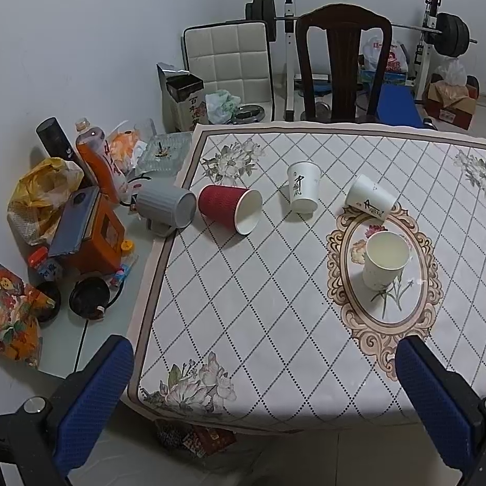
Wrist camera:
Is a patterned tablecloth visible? Yes.
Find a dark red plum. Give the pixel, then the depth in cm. The camera can't see the dark red plum from here.
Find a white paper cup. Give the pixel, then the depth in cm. <384, 259>, 46.2 cm
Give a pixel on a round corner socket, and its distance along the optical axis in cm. I don't see any round corner socket in this image.
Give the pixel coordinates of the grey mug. <166, 205>
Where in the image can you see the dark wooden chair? <340, 62>
